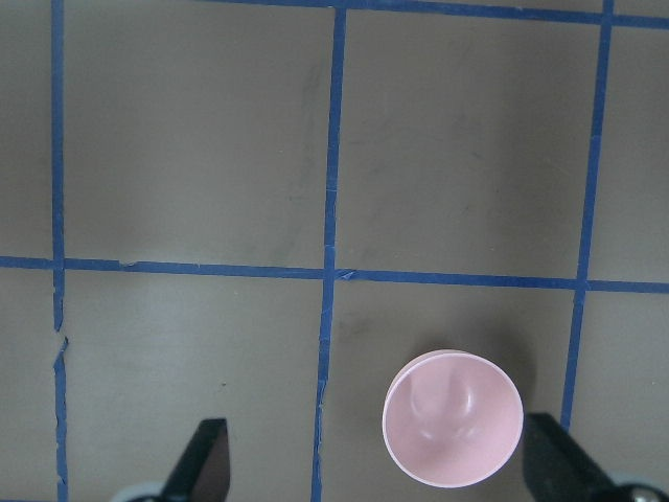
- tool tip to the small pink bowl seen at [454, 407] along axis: 29 cm
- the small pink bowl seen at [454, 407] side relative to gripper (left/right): right
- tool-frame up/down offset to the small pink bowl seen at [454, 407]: 12 cm down
